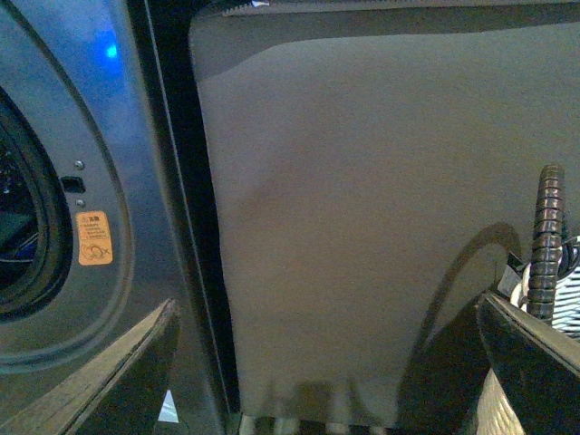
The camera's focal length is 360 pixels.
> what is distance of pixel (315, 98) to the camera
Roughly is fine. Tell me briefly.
From where the picture was taken, pixel (315, 98) is about 28 cm away.
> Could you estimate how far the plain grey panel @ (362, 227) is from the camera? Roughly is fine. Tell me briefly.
Seen from the camera, the plain grey panel @ (362, 227) lies at a depth of 34 cm.
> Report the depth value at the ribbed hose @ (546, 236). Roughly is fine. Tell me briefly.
The ribbed hose @ (546, 236) lies at roughly 19 cm from the camera.
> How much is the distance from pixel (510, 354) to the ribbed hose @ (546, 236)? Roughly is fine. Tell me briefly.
The straight-line distance between pixel (510, 354) and the ribbed hose @ (546, 236) is 14 cm.
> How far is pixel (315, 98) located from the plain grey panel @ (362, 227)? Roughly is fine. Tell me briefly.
The real-world distance between pixel (315, 98) and the plain grey panel @ (362, 227) is approximately 13 cm.
